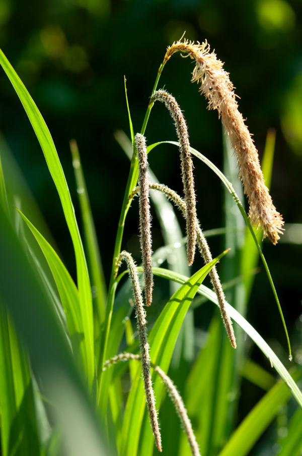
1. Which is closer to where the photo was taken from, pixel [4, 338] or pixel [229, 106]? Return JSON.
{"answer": "pixel [229, 106]"}
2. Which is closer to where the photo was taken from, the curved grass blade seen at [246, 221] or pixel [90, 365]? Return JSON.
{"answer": "curved grass blade seen at [246, 221]"}
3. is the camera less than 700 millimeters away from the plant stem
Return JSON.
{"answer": true}
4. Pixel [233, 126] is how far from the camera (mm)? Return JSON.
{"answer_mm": 255}
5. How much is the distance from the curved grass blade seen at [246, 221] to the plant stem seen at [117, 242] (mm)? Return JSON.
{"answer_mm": 71}
